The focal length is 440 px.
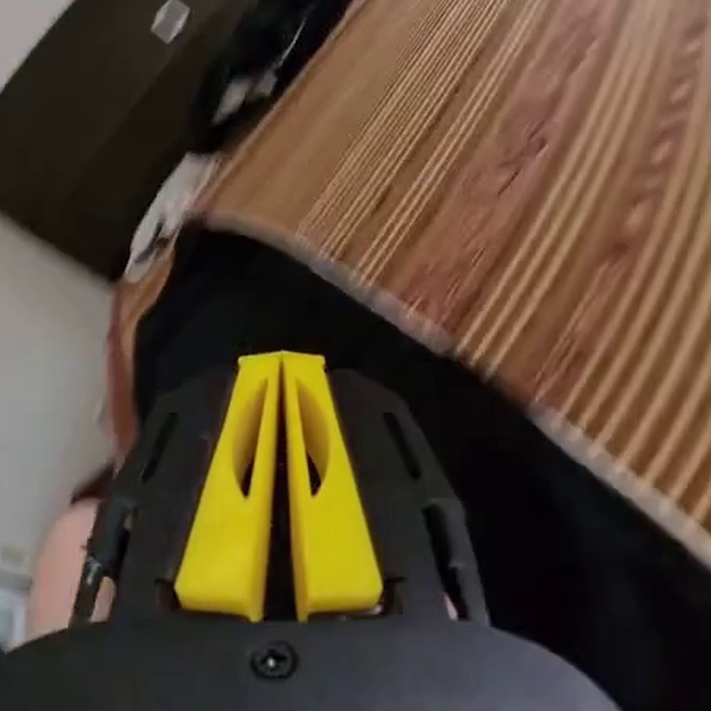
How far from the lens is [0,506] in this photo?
5.695ft

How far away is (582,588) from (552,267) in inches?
9.30

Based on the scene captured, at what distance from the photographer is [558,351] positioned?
31.3 cm

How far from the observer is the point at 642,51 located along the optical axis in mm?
347

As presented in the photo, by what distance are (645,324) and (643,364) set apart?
0.029 metres

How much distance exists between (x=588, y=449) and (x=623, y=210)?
0.628ft

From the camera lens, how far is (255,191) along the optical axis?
0.854 meters

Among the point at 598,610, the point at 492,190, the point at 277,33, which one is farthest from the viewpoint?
the point at 277,33

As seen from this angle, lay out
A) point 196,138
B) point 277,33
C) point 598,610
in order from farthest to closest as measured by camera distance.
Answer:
point 196,138, point 277,33, point 598,610

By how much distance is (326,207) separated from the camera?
627mm

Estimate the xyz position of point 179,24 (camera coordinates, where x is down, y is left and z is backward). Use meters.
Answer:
(-1.192, 0.602, -1.234)

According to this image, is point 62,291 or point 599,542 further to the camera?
point 62,291

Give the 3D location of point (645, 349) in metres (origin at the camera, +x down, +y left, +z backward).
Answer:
(0.001, -0.196, -0.270)

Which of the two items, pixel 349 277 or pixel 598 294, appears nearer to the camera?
pixel 598 294

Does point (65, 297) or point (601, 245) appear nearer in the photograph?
point (601, 245)

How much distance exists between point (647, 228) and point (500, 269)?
13.0 centimetres

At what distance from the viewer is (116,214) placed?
1413 mm

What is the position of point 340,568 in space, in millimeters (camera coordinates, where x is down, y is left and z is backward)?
(32, 1, -65)

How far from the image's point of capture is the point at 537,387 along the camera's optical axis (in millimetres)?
310

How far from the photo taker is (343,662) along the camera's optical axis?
0.048m

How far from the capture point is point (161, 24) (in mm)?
1208

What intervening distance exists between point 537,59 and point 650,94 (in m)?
0.181

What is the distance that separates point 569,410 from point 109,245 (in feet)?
5.345
